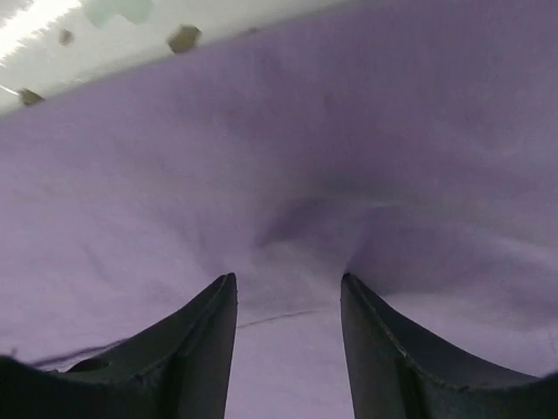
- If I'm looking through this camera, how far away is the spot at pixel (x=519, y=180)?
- It's roughly 138 mm from the lens.
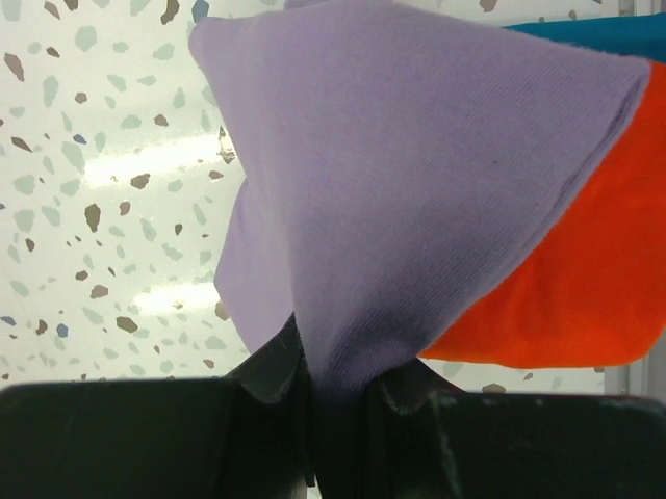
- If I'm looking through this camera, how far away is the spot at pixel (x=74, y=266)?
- It's roughly 362 mm from the lens.
